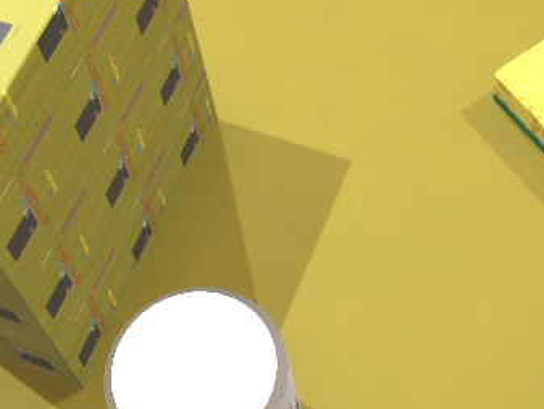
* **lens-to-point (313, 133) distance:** 0.662 meters
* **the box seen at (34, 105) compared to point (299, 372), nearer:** the box seen at (34, 105)
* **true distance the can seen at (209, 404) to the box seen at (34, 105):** 0.134 meters
